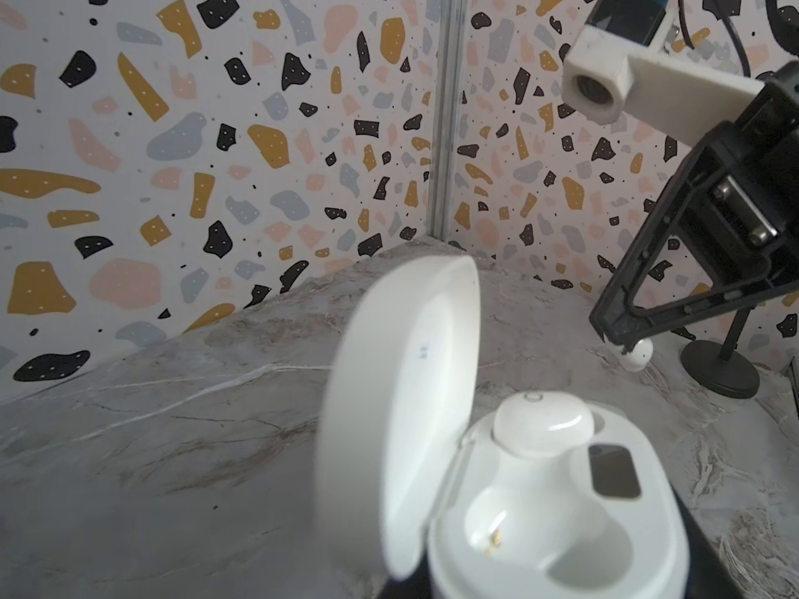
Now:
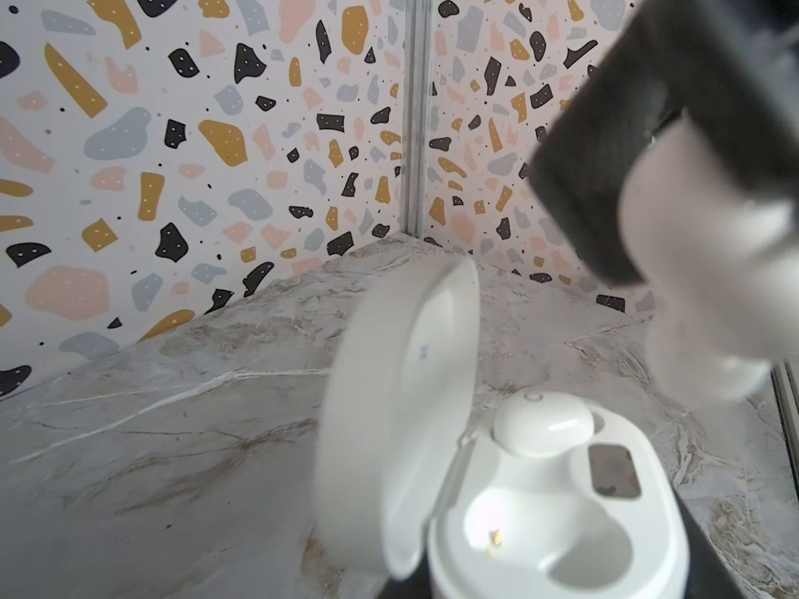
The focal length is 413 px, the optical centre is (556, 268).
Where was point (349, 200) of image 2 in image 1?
[380, 203]
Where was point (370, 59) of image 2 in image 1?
[406, 68]
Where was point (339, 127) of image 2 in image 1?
[374, 133]
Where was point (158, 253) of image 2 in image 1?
[206, 248]
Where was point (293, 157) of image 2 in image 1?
[330, 160]
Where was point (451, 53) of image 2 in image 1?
[482, 63]
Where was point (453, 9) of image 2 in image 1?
[486, 21]
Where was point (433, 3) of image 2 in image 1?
[467, 15]
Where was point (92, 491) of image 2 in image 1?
[146, 471]
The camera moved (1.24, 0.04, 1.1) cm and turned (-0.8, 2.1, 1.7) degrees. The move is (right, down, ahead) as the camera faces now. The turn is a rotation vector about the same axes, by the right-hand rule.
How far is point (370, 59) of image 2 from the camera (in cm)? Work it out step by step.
Match in image 1: (406, 68)
Lens distortion: small, but non-square pixels can throw off triangulation
Depth by eye ≈ 66.7 cm
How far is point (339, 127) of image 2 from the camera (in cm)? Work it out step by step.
Match in image 1: (374, 133)
Lens distortion: small, but non-square pixels can throw off triangulation
Depth by eye ≈ 64.8 cm
